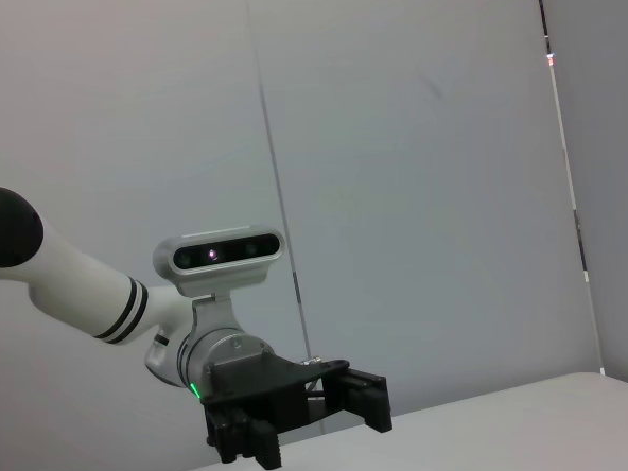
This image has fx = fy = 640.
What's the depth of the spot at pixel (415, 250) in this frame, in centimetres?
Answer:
Estimated at 89.9 cm.
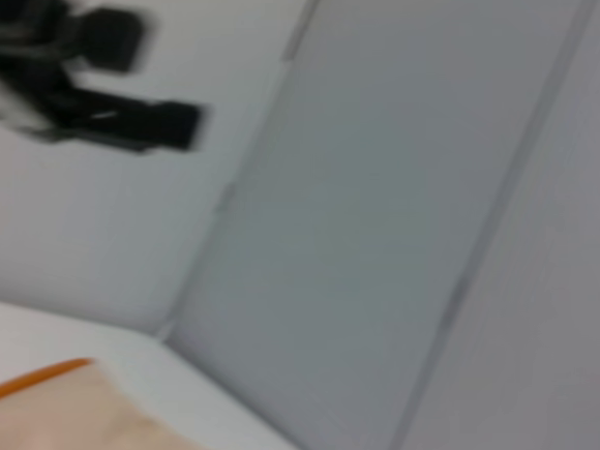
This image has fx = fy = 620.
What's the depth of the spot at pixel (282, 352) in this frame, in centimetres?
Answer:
Estimated at 68.6 cm.
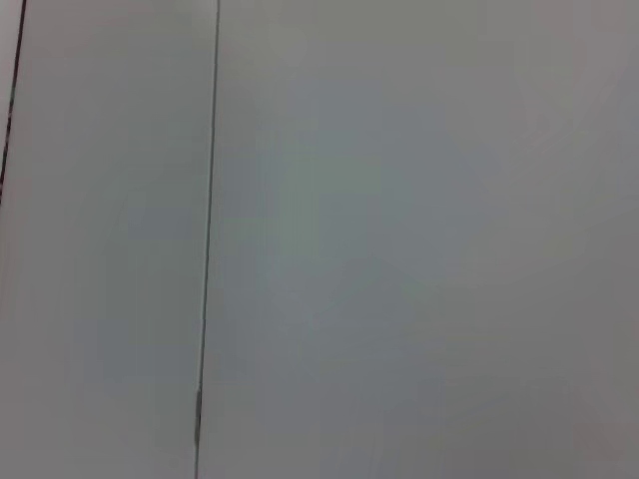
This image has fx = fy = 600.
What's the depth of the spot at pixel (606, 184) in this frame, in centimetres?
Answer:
Estimated at 47.9 cm.
